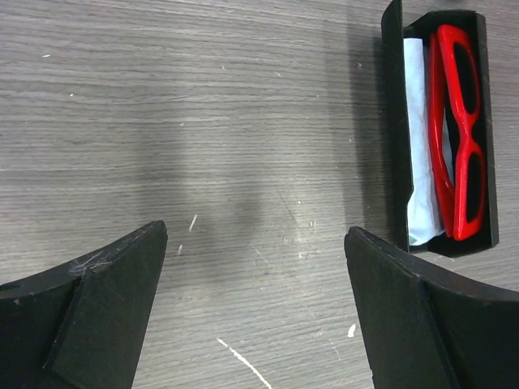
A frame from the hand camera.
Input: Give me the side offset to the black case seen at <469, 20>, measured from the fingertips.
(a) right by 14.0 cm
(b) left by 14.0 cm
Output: a
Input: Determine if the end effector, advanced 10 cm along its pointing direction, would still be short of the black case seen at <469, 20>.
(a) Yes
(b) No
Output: a
